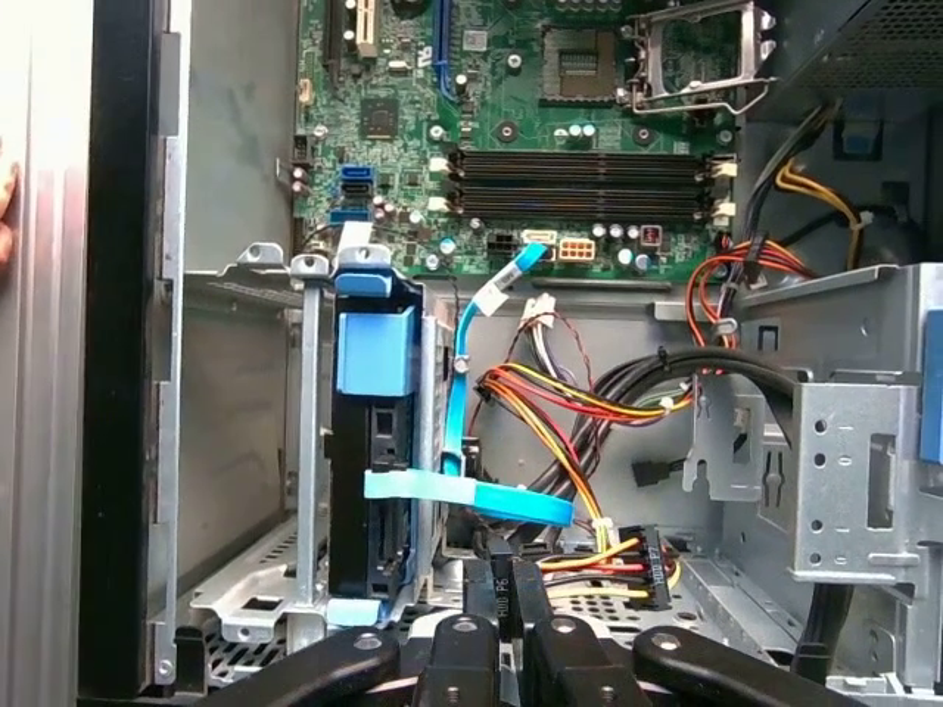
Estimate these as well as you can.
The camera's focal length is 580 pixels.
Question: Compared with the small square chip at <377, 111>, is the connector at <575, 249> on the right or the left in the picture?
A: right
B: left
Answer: A

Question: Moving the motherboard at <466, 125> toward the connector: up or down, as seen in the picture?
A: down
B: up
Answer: A

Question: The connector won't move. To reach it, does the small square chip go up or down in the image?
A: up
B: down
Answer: B

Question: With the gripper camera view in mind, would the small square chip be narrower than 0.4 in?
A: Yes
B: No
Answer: B

